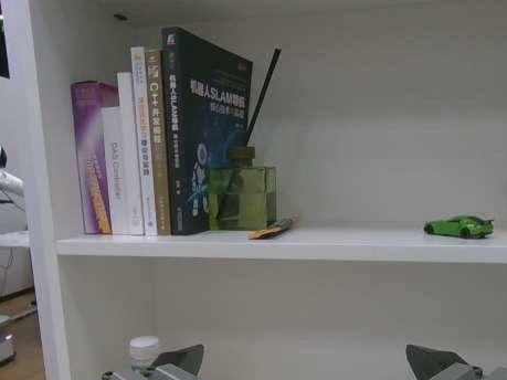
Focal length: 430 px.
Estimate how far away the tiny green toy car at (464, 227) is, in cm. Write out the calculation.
True size ≈ 7.8 cm
Opposite edges: (424, 227), (493, 227)
Apparent size = 493 - 424 = 69 px
Depth = focal length * true size / apparent size = 430 * 7.8 / 69 = 48.6 cm
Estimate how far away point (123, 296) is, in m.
0.707
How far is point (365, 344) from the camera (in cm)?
74.2
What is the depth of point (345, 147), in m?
0.692
